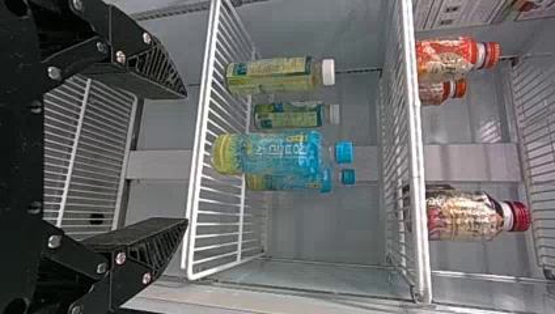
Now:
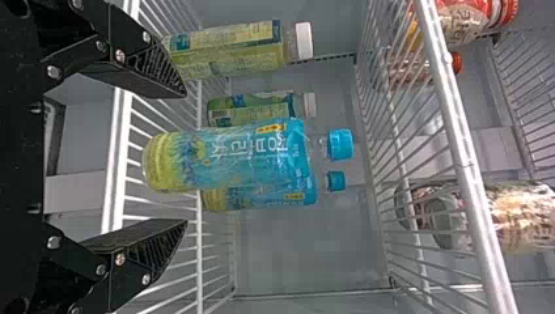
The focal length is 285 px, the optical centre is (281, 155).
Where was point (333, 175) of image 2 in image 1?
[345, 172]
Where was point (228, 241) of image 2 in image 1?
[262, 214]
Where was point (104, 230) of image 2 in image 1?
[189, 194]
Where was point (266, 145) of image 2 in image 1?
[292, 150]
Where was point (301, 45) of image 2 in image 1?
[325, 76]
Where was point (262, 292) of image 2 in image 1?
[285, 257]
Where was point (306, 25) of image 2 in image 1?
[330, 62]
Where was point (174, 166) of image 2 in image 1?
[231, 158]
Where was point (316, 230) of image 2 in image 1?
[332, 214]
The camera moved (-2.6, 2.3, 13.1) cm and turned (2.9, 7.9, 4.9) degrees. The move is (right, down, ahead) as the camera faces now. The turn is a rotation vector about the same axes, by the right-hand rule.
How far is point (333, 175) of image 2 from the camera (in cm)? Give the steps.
In image 1: (345, 172)
Lens distortion: small
Corrected for the turn = (345, 172) rotated by (-2.9, -7.9, -4.9) degrees = (307, 182)
Disparity in x = 307 - 333 = -26 px
Pixels from centre = 307 - 281 = 26 px
Depth = (focal length · move right - pixels from centre · move ahead) / disparity = (285 · (-2.6) - 26 · 13.1) / (-26) = (-741 - 340.6) / (-26) = -1081.6 / (-26) = 41.6 cm
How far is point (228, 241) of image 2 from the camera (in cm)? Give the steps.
In image 1: (262, 214)
Lens distortion: small
Corrected for the turn = (262, 214) rotated by (-2.9, -7.9, -4.9) degrees = (227, 234)
Disparity in y = 234 - 241 = -7 px, too small to triangulate
Depth by eye ≈ 54.6 cm
